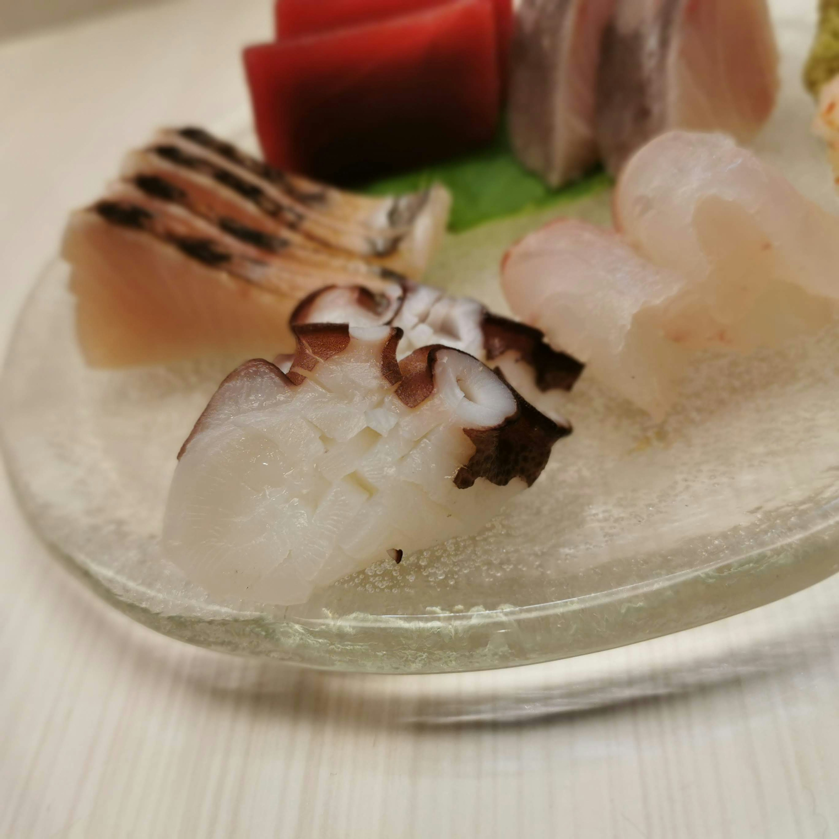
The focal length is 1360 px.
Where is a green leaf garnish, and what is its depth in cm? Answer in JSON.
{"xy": [487, 185], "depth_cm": 24.0}
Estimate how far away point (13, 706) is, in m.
0.181
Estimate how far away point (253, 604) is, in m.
0.166
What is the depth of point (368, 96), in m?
0.242
